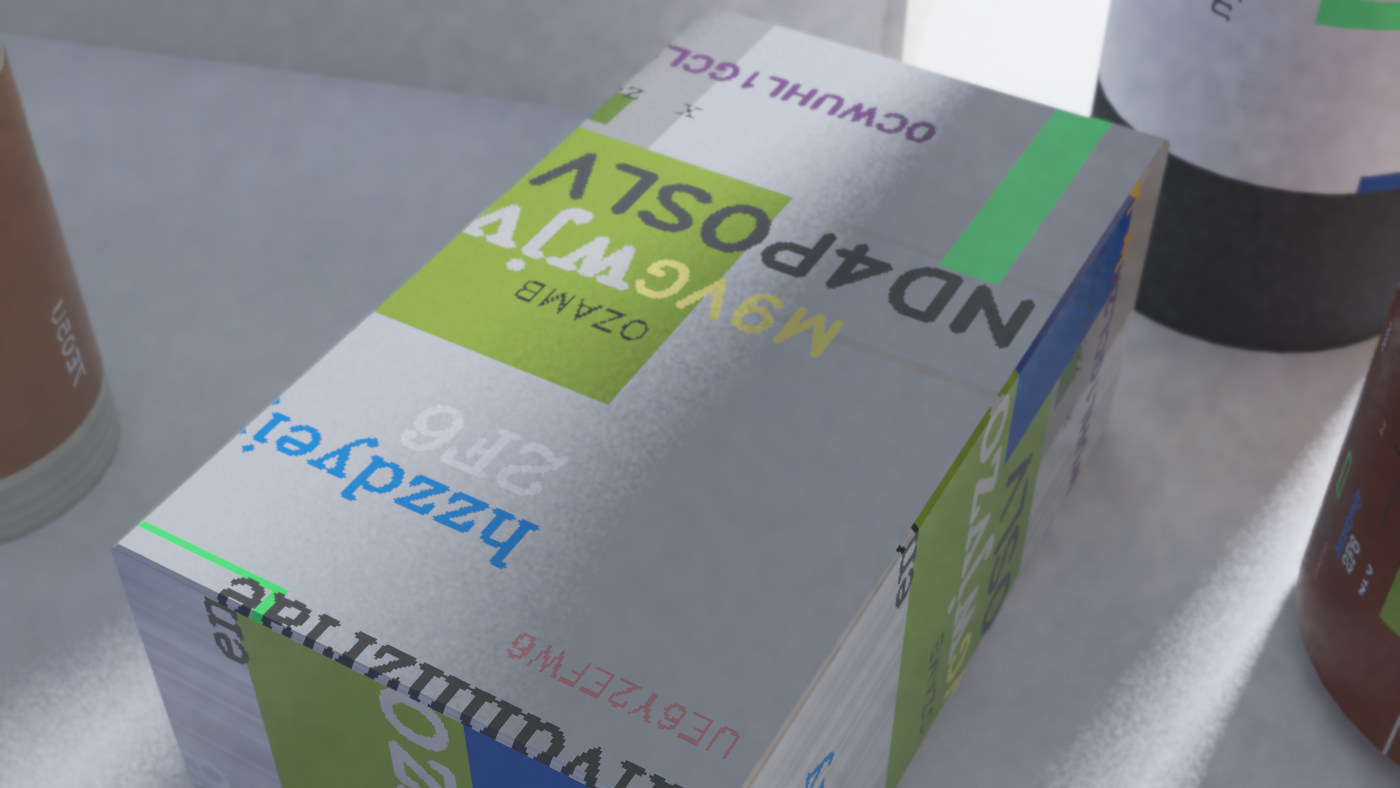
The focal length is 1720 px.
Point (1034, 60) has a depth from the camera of 43.2 cm.
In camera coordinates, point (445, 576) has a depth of 21.7 cm.
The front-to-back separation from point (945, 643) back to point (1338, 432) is 6.7 cm.
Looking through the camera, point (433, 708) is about 20.3 cm away.
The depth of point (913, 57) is 42.0 cm.
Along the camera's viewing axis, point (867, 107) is 29.5 cm out.
